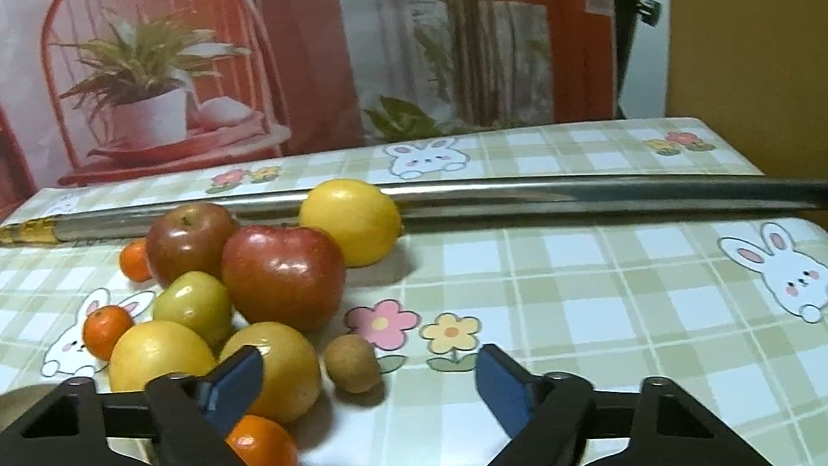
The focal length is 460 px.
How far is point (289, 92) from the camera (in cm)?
64.0
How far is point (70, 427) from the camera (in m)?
0.073
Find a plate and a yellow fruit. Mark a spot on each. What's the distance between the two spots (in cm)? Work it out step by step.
Plate: pixel (3, 405), depth: about 19.9 cm
Yellow fruit: pixel (283, 371), depth: about 18.2 cm
Gap in the image plane: about 19.2 cm
Depth gap = 19.9 - 18.2 = 1.7 cm
Total distance = sqrt(gap in the image plane^2 + depth gap^2) = sqrt(19.2^2 + 1.7^2) = 19.3 cm
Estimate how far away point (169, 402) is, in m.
0.084
